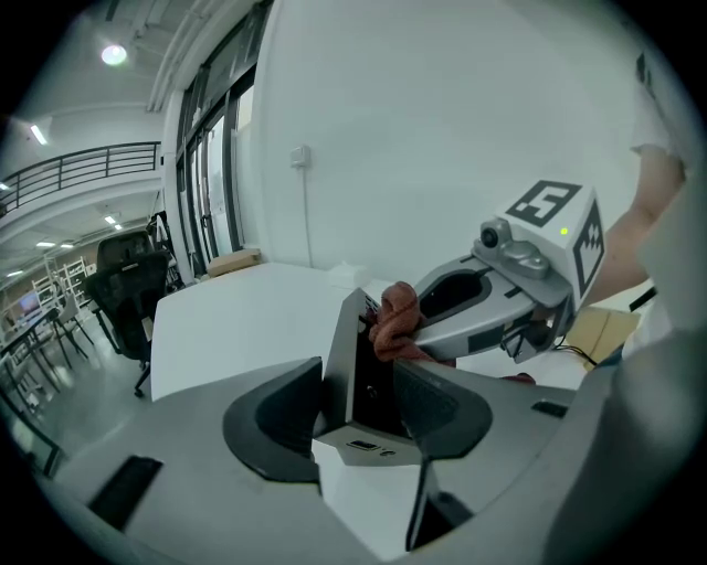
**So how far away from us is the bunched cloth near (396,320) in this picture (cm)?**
11 cm

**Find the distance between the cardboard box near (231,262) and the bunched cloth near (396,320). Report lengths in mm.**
966 mm

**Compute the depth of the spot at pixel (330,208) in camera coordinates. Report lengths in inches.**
25 in

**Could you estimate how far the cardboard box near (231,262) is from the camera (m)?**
0.77 m

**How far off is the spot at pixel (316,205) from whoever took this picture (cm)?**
67 cm

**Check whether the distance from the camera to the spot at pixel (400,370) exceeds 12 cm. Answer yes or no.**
No

